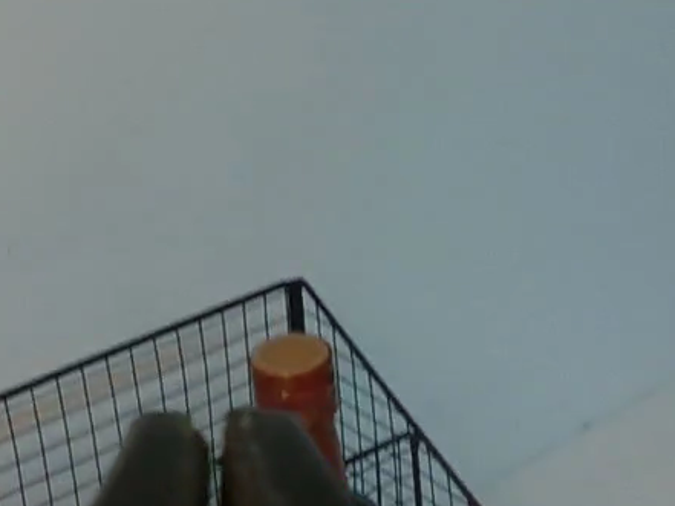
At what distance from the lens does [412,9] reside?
0.731 m

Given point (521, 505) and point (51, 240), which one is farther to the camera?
point (521, 505)

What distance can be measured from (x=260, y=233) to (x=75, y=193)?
0.393 ft

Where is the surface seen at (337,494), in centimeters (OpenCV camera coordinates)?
(0.0, 1.7, 9.8)

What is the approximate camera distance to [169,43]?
63.8cm

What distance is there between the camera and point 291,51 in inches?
27.10

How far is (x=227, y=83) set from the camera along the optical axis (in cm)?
66.9

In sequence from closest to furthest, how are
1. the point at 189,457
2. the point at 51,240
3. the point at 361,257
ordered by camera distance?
the point at 189,457 → the point at 51,240 → the point at 361,257

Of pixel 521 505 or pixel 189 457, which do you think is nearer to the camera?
pixel 189 457

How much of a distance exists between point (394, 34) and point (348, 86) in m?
0.038

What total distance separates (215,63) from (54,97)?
3.49 inches

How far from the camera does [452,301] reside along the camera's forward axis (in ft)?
2.743

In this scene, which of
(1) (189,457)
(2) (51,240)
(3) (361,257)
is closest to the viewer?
(1) (189,457)

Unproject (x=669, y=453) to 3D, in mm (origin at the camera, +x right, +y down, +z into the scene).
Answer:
(222, 134, 978)

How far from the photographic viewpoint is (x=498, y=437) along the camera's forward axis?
90.5 centimetres

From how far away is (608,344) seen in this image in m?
0.944

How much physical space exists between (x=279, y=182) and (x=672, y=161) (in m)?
0.318

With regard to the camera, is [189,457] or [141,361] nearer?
[189,457]

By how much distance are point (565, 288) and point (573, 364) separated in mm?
60

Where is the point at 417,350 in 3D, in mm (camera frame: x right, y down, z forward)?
(46, 58, 832)

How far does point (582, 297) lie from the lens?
91.1 cm

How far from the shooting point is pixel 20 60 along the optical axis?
0.590 meters

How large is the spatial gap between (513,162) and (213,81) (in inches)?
9.04
